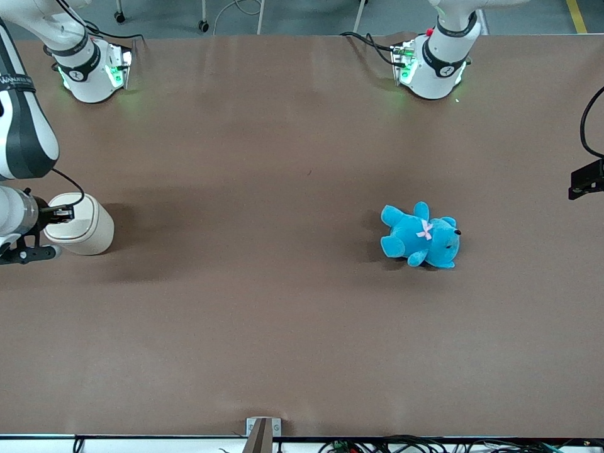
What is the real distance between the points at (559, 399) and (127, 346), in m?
1.037
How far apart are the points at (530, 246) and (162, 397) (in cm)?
102.3
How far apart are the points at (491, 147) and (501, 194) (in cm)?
14.9
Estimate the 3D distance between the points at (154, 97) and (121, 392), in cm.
86.1
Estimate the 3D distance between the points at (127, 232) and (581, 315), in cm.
119.0
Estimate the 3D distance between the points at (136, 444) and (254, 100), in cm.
98.5
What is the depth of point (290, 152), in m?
1.221
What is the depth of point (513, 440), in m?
0.943
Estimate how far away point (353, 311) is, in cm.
105.0
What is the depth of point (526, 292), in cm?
106.1
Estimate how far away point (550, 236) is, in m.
1.116
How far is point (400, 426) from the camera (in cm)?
95.5
